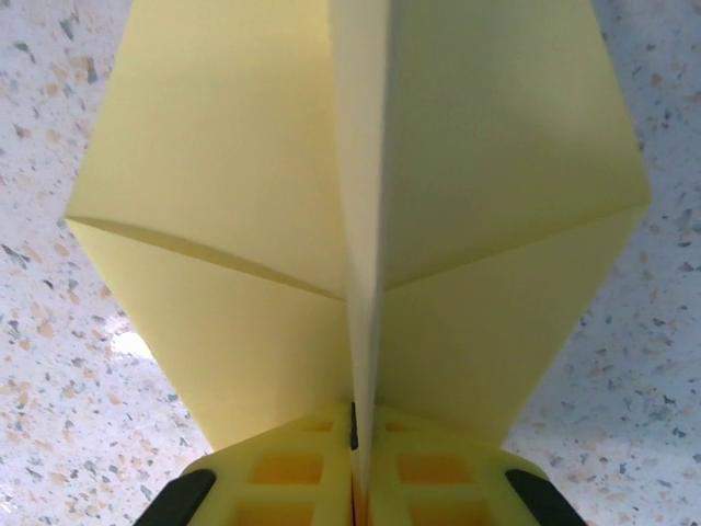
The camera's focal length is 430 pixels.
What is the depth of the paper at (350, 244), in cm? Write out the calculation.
Actual size ≈ 10.1 cm
Endpoints: (82, 244), (623, 244)
Size in pixels = 623 - 82 = 541 px
Distance = focal length · actual size / size in pixels = 430 · 10.1 / 541 = 8.0 cm
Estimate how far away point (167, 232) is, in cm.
7.8
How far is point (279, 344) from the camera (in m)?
0.08
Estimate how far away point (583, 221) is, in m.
0.08
